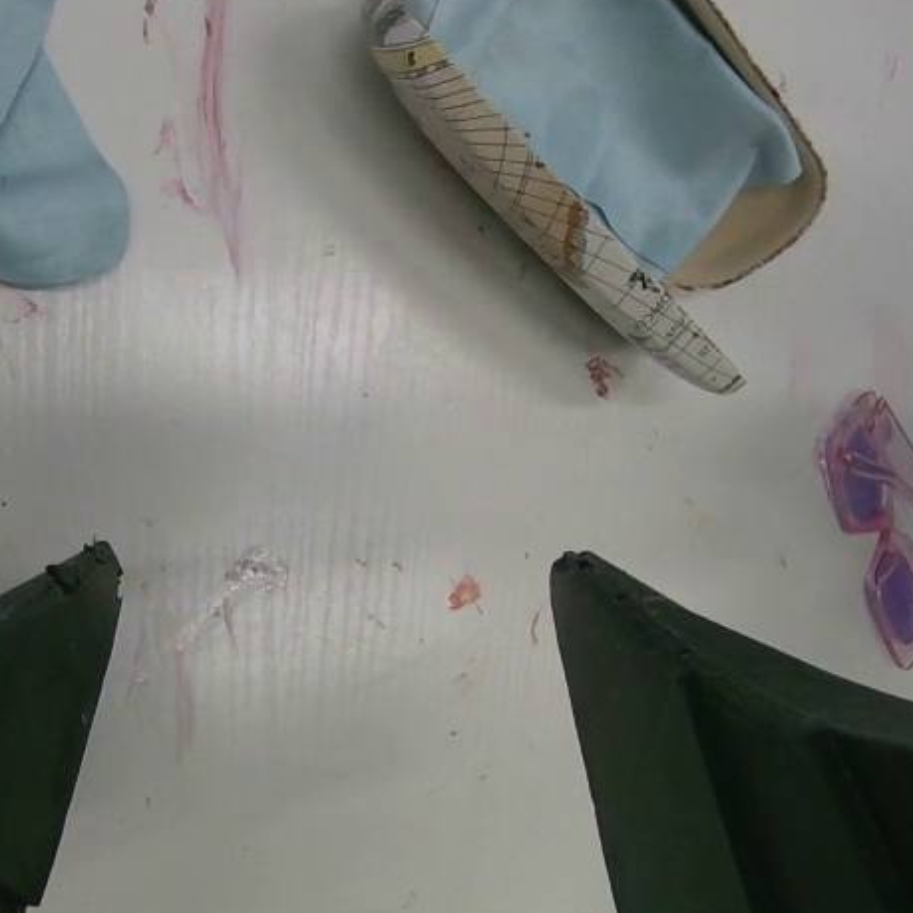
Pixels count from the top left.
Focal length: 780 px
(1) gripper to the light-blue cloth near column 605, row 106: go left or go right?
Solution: right
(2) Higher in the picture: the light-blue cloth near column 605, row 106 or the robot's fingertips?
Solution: the light-blue cloth near column 605, row 106
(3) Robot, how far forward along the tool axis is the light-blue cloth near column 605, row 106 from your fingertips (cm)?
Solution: 16.4 cm
